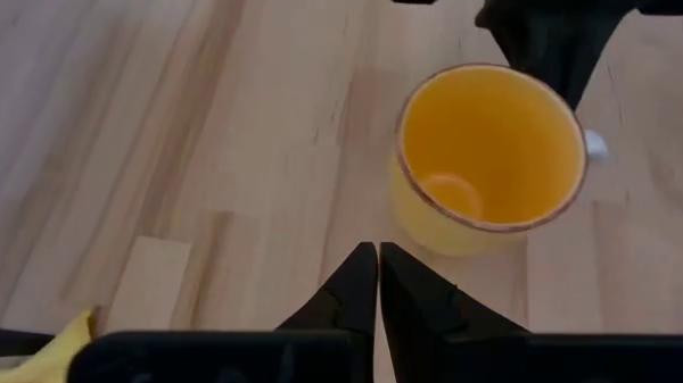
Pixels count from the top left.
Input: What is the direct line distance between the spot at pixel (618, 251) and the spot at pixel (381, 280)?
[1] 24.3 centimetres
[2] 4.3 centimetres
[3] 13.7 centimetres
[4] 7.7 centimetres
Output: [1] 24.3 centimetres
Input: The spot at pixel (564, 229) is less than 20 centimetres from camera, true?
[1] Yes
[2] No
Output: [2] No
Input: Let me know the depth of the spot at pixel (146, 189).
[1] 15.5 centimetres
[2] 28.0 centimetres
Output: [2] 28.0 centimetres
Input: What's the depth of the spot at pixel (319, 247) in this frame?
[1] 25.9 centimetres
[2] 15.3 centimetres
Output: [1] 25.9 centimetres
